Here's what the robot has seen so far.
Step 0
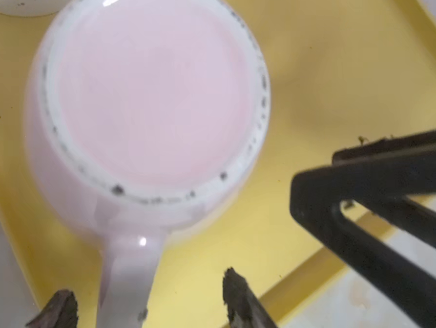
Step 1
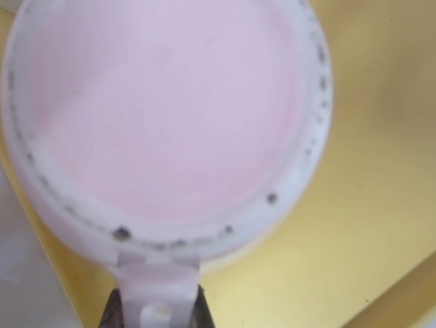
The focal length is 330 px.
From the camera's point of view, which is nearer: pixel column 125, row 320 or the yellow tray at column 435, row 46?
pixel column 125, row 320
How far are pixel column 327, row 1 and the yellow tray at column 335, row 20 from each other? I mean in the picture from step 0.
approx. 0.013 m
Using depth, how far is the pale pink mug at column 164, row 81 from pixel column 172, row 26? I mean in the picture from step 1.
approx. 0.011 m
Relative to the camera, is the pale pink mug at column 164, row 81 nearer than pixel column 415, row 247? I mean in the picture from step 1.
yes
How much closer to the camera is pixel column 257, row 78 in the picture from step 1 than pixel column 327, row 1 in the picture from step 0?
0.154 m
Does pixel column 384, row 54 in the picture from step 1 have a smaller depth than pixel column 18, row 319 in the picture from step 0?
no
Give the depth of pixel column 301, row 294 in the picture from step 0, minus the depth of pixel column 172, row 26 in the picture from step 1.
0.115 m
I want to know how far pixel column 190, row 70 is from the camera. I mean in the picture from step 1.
approx. 0.065 m
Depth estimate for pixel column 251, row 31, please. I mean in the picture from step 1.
approx. 0.068 m
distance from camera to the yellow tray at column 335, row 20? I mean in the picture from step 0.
approx. 0.220 m
